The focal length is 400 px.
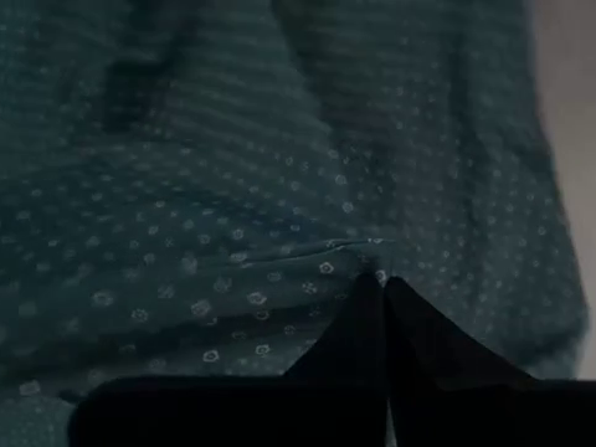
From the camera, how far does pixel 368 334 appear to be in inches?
2.81

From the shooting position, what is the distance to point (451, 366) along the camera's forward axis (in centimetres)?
5.9

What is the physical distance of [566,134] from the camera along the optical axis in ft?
0.591

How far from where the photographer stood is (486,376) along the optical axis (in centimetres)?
5.6

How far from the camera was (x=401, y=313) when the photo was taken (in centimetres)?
8.1

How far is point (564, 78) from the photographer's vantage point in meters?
0.176

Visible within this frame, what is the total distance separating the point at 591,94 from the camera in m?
0.177

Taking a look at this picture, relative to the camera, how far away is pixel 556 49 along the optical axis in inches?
6.85

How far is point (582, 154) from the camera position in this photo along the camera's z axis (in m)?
0.182
